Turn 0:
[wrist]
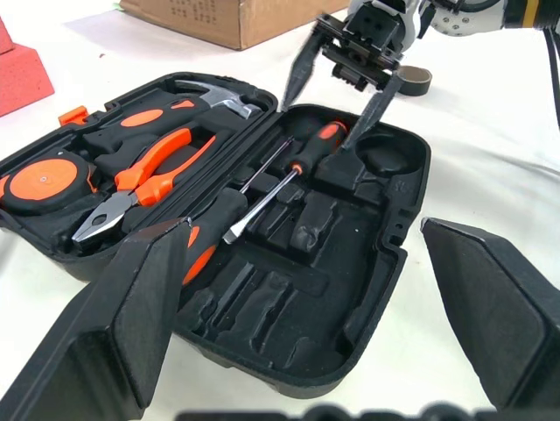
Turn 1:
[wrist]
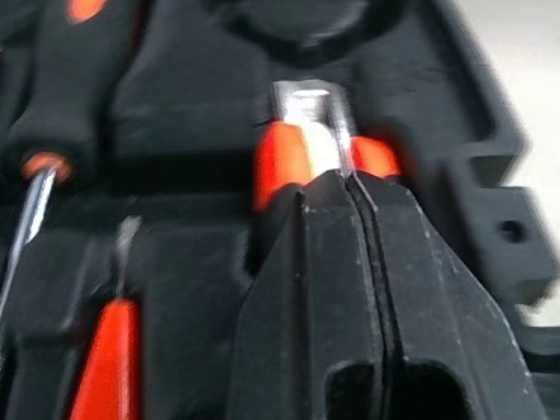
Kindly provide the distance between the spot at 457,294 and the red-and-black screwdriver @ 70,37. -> 108 mm.
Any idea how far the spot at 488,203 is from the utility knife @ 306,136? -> 37 mm.
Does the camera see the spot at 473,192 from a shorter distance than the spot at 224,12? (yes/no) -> Yes.
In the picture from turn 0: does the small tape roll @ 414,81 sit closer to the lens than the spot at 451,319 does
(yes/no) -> No.
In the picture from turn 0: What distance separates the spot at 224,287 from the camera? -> 196 mm.
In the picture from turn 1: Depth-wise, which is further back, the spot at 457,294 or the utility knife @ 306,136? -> The utility knife @ 306,136.
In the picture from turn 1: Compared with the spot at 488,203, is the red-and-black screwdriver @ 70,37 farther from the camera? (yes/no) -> Yes.
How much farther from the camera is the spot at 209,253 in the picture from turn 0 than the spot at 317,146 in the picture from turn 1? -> 91 mm.
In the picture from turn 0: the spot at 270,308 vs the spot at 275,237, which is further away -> The spot at 275,237.
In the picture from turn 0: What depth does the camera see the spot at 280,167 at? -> 272 mm.
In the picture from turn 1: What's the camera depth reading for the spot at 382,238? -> 75 mm.
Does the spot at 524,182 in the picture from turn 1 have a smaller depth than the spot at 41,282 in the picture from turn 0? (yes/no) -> Yes.
